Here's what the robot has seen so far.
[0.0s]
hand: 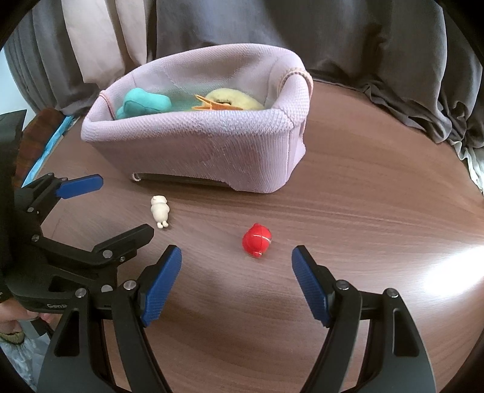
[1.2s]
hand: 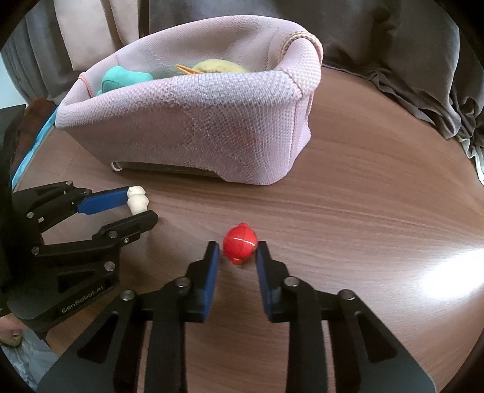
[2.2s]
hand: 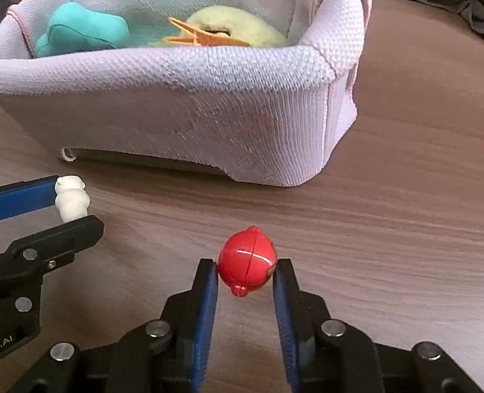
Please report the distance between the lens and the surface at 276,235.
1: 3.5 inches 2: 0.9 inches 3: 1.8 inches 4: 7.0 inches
4

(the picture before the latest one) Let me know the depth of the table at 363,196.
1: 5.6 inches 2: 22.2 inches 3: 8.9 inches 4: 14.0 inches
1

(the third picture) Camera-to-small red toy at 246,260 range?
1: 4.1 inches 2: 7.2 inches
1

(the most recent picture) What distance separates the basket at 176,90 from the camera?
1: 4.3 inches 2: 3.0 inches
1

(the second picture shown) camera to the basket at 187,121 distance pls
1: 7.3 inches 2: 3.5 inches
2

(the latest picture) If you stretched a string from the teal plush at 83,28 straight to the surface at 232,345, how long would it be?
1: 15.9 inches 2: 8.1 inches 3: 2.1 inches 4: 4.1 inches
2

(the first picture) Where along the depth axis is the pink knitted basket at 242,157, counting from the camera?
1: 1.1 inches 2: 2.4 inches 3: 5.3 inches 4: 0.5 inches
3

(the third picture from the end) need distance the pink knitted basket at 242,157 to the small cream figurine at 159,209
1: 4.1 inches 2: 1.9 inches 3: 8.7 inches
1

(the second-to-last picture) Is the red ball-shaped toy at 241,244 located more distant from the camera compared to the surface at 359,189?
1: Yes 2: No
2

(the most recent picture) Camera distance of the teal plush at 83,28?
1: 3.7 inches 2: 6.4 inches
2

